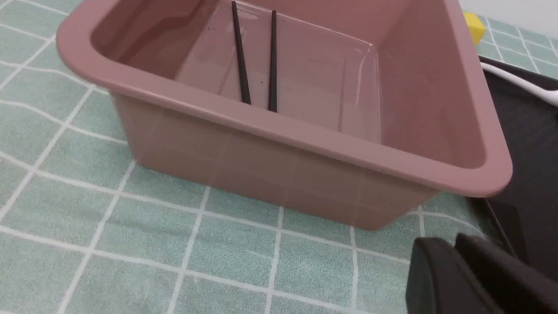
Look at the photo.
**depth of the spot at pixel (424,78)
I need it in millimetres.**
323 millimetres

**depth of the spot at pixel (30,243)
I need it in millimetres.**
215 millimetres

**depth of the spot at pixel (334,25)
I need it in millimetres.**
438 millimetres

